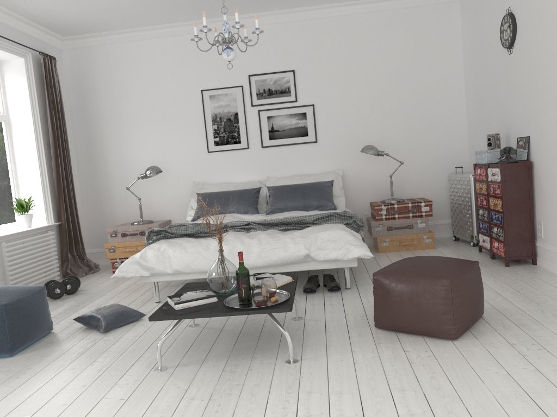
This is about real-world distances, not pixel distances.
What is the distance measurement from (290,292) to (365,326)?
593 mm

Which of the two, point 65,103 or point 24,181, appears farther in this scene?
point 65,103

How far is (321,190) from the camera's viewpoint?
5.66 m

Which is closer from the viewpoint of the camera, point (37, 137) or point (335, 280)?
point (335, 280)

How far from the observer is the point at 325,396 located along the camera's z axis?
7.42ft

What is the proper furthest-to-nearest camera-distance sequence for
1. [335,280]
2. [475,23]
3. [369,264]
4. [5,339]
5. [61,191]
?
1. [61,191]
2. [475,23]
3. [369,264]
4. [335,280]
5. [5,339]

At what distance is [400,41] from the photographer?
5989 mm

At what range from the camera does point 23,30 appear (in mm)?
5480

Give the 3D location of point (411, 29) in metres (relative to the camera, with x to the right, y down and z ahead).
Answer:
(1.64, -2.22, 5.96)

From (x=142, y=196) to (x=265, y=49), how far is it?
2.51 m

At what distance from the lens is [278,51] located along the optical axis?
6122 mm

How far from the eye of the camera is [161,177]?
21.0 ft

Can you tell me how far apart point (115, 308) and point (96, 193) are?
125 inches

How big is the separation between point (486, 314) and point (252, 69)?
424 centimetres

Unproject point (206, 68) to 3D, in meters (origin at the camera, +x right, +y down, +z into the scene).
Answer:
(-0.92, -1.81, 6.21)

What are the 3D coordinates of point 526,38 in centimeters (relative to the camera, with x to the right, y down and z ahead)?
(215, -148, 419)

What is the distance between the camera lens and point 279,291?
2997 mm

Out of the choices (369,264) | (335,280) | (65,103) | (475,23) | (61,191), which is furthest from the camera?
(65,103)

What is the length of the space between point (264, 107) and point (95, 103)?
2242mm

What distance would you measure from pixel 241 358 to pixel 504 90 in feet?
12.3

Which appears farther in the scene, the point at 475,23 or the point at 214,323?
the point at 475,23

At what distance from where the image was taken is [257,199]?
5.78 m

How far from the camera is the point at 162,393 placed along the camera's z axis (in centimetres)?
245
